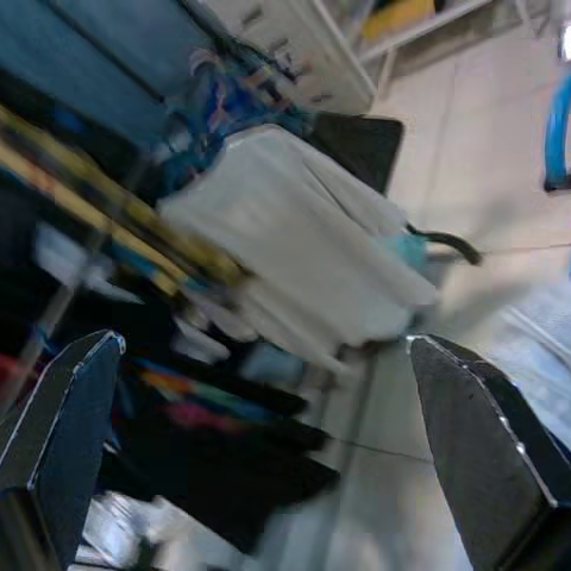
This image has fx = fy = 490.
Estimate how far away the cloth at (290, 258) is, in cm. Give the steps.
Physical size ≈ 35.0 cm
Opposite edges: (239, 306), (368, 188)
Apparent size = √((368 − 239)² + (306 − 188)²) = 175 px
Depth = focal length × physical size ÷ apparent size = 490 × 35.0 ÷ 175 = 98.0 cm
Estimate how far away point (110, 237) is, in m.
0.809
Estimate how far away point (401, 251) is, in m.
1.230
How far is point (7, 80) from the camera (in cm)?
78.6
